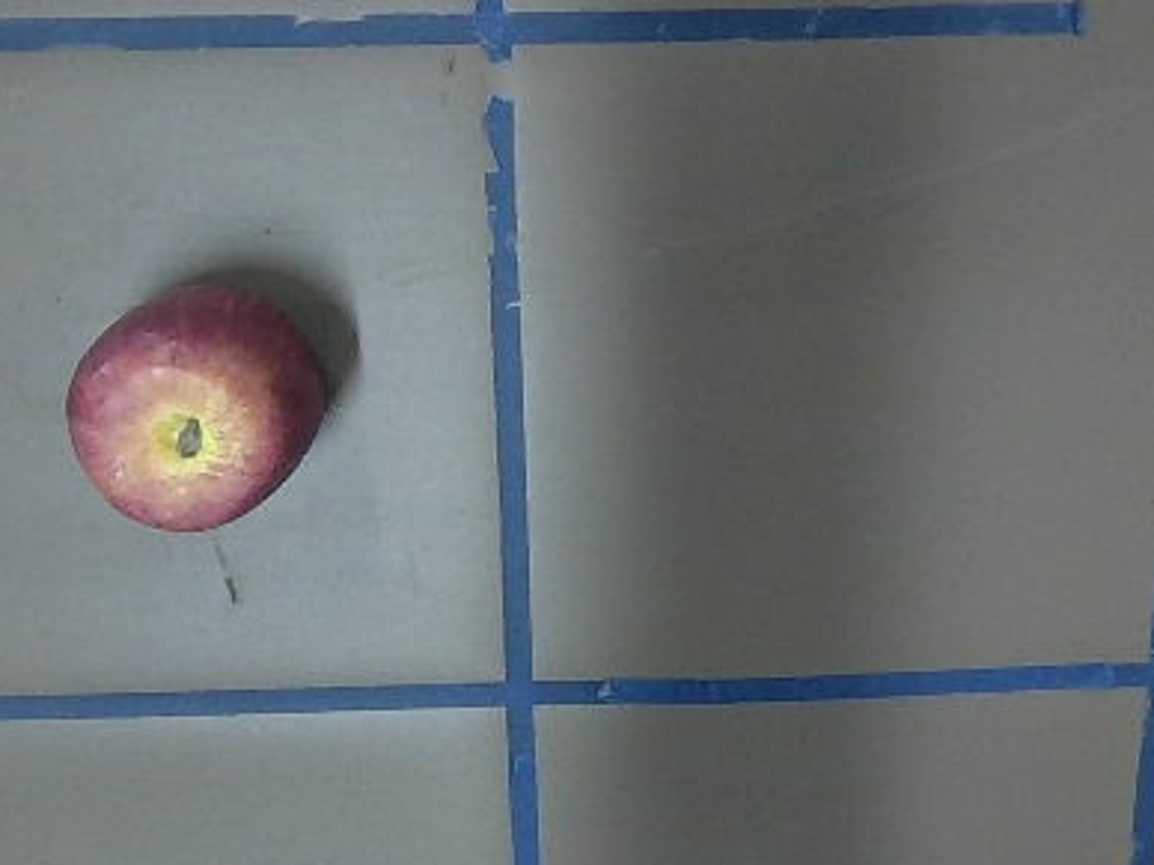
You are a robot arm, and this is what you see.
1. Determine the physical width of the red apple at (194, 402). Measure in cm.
7.6 centimetres
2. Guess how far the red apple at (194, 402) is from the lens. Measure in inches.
16.2 inches
